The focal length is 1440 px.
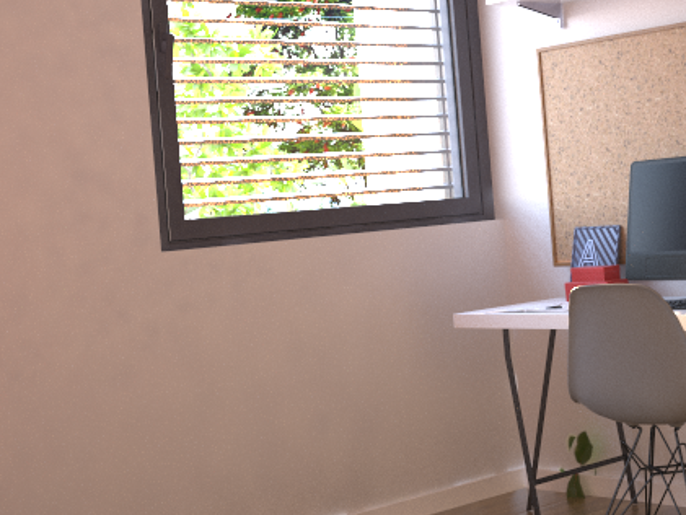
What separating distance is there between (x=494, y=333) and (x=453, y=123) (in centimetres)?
84

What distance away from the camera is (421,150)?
217 inches

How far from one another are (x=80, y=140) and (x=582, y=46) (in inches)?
73.8

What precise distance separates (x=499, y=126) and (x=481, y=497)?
4.74 feet

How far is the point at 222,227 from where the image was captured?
16.0 feet

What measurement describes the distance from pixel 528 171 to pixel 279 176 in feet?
3.46

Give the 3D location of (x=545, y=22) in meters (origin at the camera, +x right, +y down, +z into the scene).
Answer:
(0.77, -0.89, 5.42)

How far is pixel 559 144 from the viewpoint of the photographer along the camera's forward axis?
5348mm

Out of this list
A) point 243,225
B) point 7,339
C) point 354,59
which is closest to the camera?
point 7,339

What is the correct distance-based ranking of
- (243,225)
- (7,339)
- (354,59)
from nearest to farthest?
1. (7,339)
2. (243,225)
3. (354,59)

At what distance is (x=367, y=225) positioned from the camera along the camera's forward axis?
17.4 feet

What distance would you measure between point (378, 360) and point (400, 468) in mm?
407

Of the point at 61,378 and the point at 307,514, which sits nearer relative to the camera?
the point at 61,378

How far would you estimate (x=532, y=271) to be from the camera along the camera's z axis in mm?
5580

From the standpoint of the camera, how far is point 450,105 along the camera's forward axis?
5609 mm

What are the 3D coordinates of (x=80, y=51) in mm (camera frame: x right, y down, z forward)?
(-806, -638, 4509)

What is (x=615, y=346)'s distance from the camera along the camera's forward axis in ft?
14.0

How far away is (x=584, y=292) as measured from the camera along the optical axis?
4.27 metres

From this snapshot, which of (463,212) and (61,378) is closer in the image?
(61,378)

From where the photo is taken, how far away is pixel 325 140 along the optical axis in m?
5.21

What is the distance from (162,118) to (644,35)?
1.70 m

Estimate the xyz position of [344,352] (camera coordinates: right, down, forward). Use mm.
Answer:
(8, 337, 5145)
